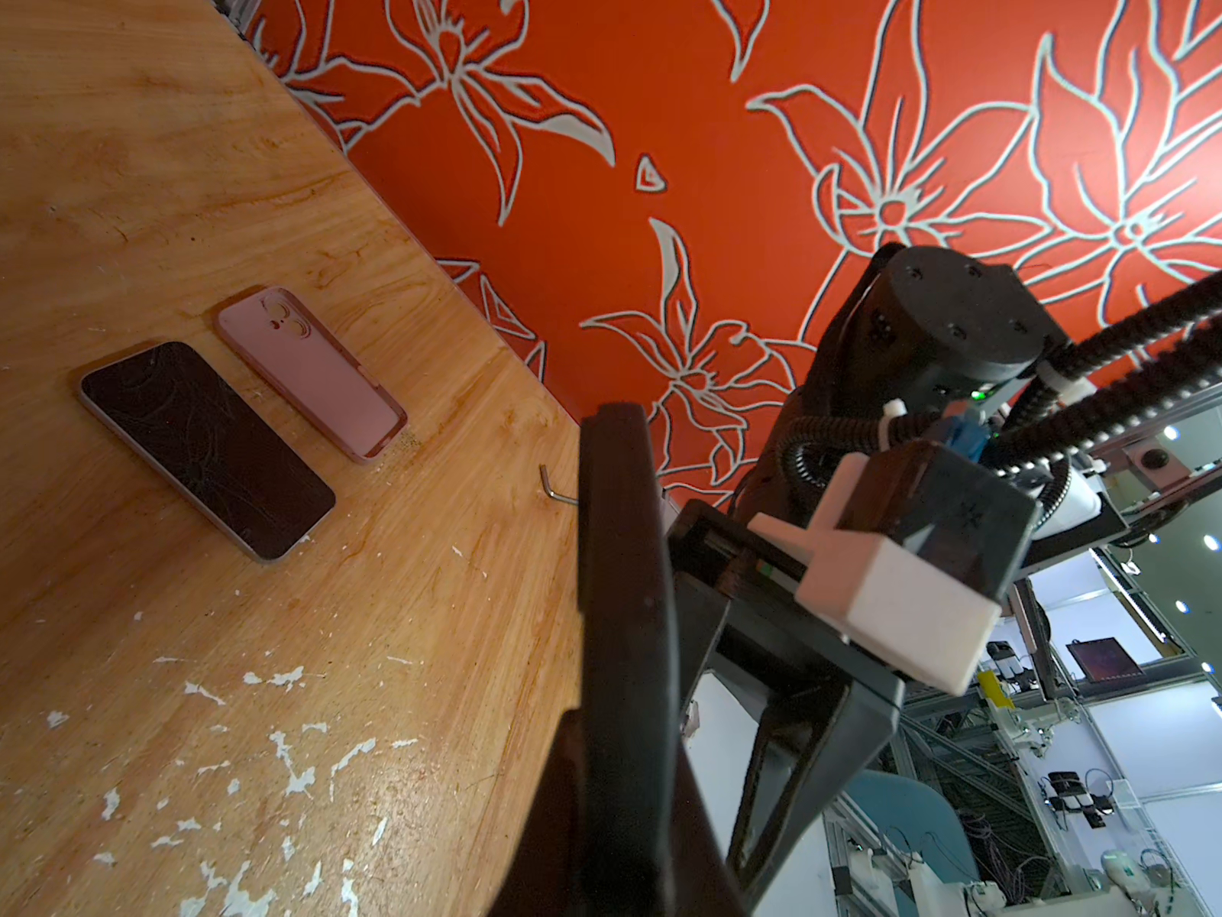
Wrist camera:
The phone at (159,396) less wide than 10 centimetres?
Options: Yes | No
Yes
